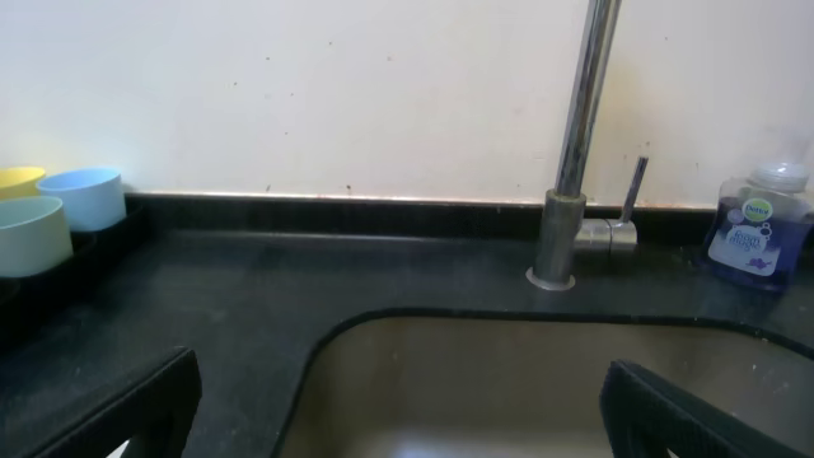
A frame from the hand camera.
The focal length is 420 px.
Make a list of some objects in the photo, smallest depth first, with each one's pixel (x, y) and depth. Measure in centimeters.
- black tray: [26, 303]; 34.3 cm
- light green cup: [34, 233]; 35.9 cm
- sink basin: [384, 387]; 37.9 cm
- metal faucet: [564, 229]; 38.7 cm
- purple soap bottle: [756, 239]; 40.0 cm
- light blue cup: [93, 200]; 43.4 cm

